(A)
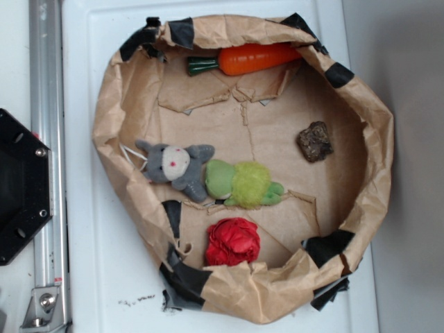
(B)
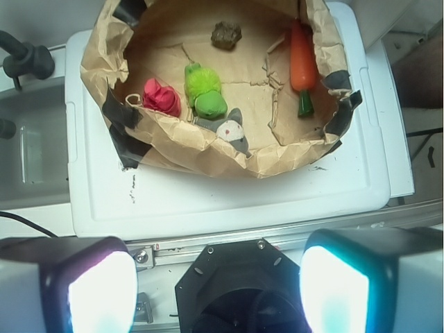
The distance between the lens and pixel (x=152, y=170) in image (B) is 29.4 centimeters.
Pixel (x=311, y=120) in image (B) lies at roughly 28.3 centimeters from the camera.
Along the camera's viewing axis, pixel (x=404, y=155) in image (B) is 30.0 centimeters out.
